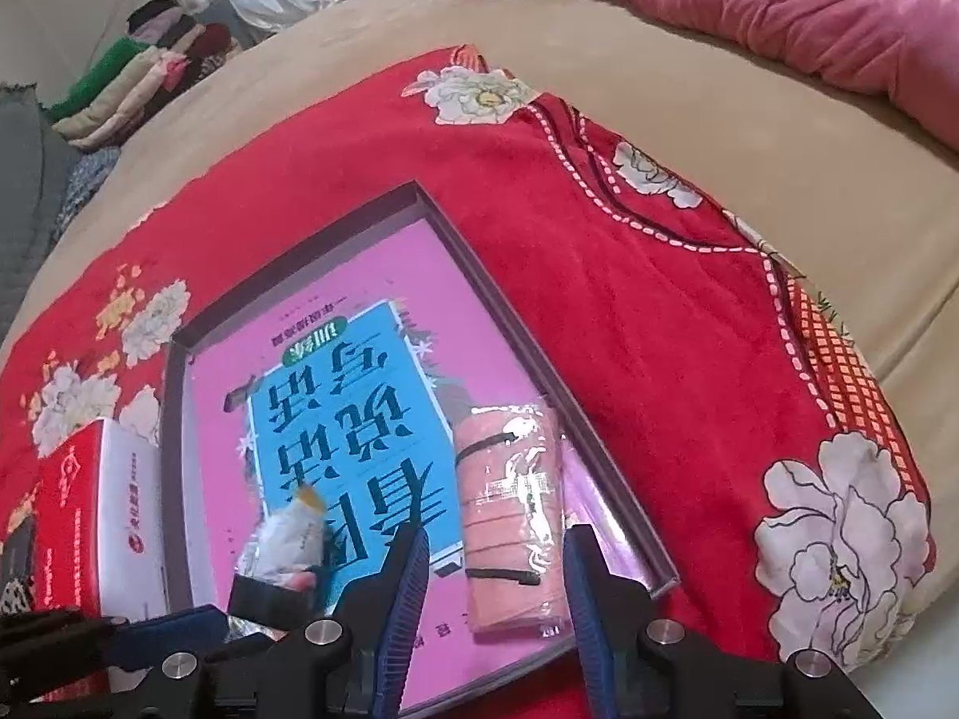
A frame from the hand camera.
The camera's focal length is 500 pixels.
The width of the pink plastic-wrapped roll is 0.041 meters.
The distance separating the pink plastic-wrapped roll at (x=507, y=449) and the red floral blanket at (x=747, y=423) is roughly 0.105 meters.
